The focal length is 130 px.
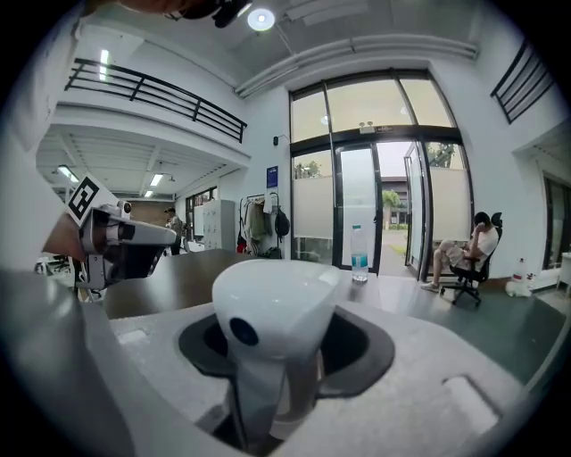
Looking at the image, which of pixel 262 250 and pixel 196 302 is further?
pixel 262 250

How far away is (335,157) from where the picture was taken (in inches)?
90.68

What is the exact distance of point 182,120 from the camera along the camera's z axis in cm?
151.5

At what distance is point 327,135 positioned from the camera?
228.5 centimetres

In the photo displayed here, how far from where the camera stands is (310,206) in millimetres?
2673

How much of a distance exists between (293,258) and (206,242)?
7.889 ft

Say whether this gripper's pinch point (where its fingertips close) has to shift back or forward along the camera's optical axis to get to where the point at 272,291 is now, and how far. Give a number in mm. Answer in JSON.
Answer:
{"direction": "back", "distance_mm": 40}

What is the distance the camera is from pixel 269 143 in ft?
8.826

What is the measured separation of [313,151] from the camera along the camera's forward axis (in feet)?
8.246

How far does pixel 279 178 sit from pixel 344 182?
1262 mm

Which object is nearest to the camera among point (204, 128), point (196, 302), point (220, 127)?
point (196, 302)

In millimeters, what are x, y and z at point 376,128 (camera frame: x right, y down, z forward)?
(1563, -1785, 1798)

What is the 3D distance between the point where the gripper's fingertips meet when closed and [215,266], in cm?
69.5

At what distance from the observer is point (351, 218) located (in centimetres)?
228.6

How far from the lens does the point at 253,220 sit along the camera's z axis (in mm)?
2407

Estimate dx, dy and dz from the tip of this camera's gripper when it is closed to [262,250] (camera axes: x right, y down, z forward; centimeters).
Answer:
(-53.0, 38.9, 280.4)

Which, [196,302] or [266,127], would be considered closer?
[196,302]

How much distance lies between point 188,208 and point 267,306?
6.759 m

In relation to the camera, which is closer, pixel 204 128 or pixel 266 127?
pixel 204 128

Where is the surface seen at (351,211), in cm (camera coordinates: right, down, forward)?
(115.8, -34.2, 227.8)

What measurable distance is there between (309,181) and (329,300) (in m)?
2.805

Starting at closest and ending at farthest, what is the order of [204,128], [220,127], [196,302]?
[196,302] < [204,128] < [220,127]

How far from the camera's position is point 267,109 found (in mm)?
2687

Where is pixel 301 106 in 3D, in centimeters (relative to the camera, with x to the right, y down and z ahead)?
(32.7, -293.3, 254.4)

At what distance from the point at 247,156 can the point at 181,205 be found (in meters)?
4.554

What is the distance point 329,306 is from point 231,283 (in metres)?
0.058

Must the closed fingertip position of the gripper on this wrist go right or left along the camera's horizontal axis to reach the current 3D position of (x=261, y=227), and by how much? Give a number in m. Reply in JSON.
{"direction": "left", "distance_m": 0.473}
